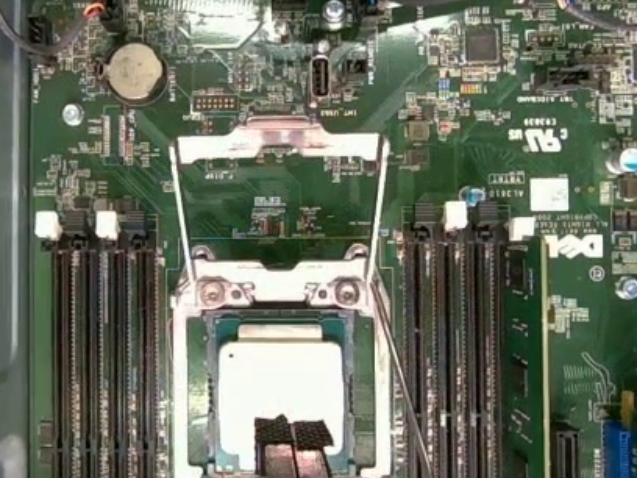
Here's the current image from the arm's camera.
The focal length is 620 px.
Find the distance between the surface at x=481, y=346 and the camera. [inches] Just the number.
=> 8.7
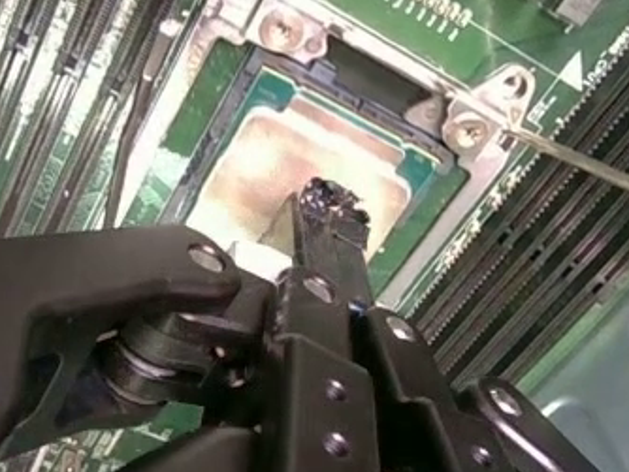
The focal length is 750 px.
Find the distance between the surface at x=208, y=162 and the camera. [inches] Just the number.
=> 6.5
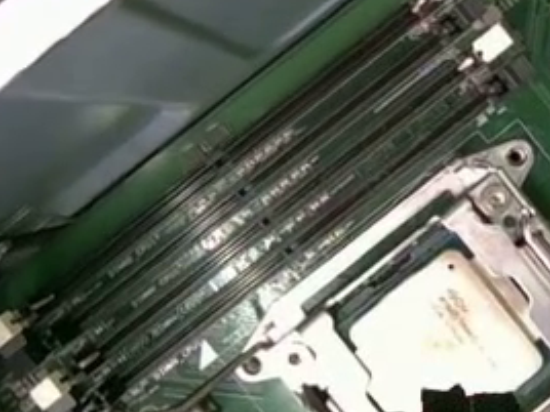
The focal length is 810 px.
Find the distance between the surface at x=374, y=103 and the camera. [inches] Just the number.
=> 8.7
